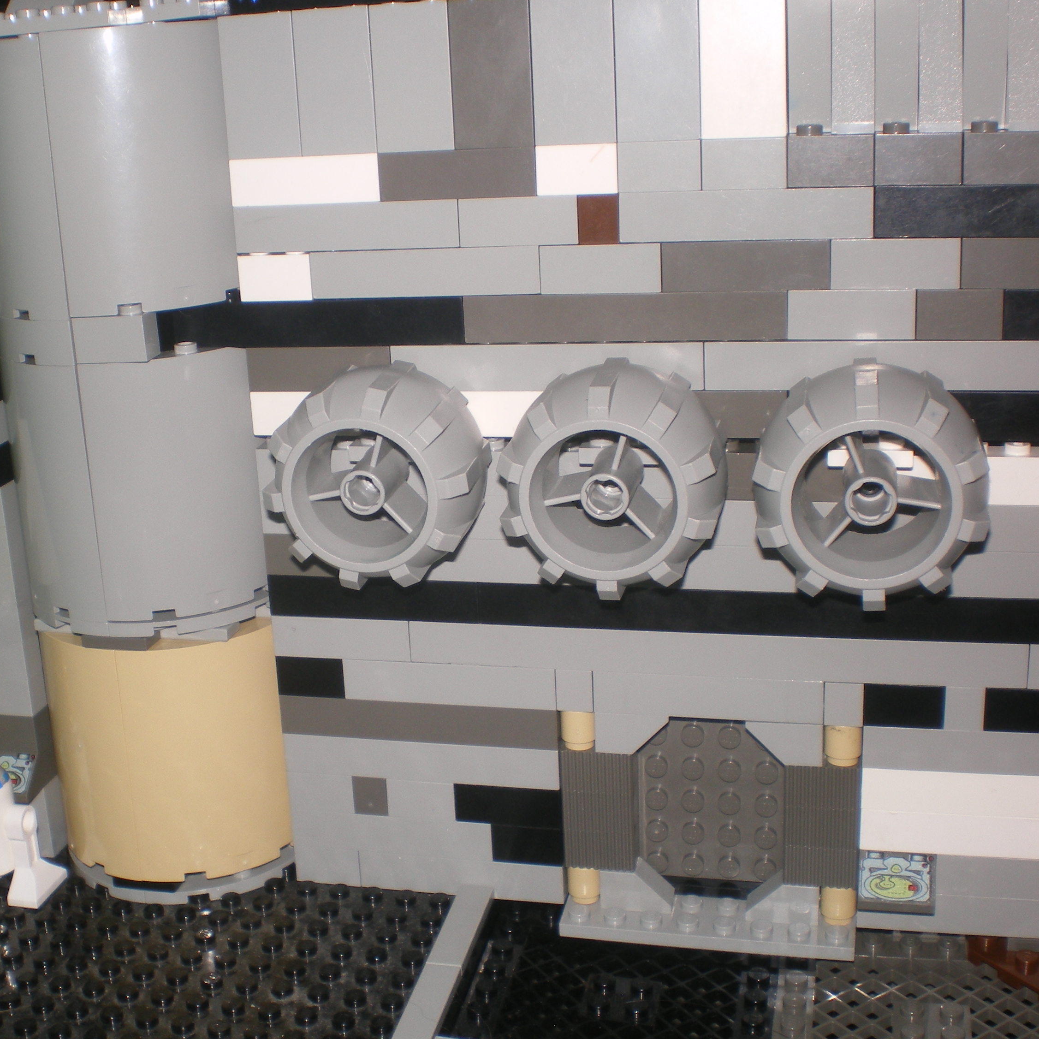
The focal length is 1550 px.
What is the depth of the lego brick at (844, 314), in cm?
30.2
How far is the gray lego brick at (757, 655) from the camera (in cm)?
32.5
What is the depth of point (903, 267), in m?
0.289
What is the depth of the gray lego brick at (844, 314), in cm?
30.2
